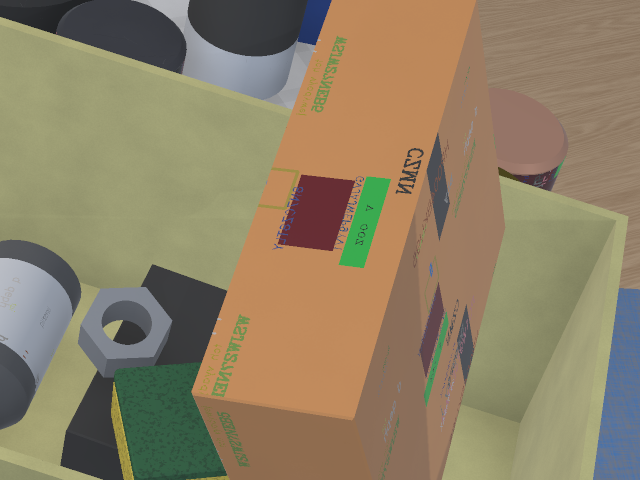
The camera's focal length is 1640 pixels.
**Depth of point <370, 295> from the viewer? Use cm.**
About 59.8 centimeters.

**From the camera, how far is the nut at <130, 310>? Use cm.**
About 80.5 centimeters.

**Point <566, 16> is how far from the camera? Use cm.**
About 249.6 centimeters.

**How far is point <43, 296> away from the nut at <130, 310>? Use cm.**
About 7.7 centimeters.

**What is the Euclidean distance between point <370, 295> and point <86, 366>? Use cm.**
About 34.4 centimeters.

